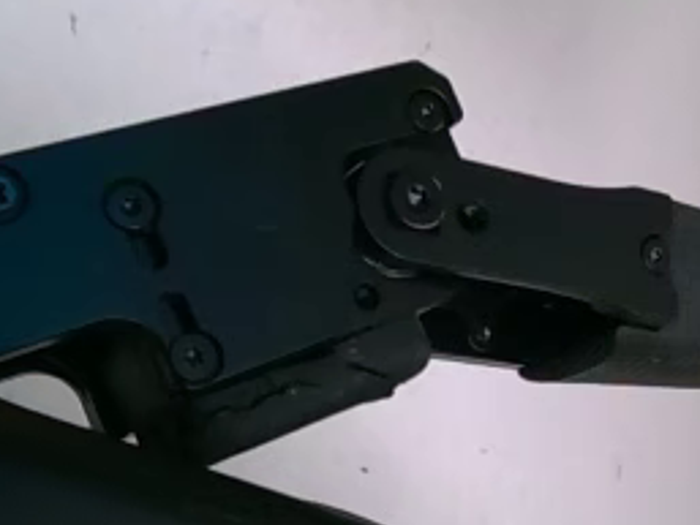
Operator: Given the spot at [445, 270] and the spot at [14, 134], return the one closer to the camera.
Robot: the spot at [445, 270]
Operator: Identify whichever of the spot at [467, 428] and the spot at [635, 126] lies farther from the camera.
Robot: the spot at [635, 126]
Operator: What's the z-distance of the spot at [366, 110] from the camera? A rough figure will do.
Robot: 9 cm
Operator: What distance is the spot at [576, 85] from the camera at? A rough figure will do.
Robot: 42 cm
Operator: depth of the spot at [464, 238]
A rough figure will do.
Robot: 9 cm
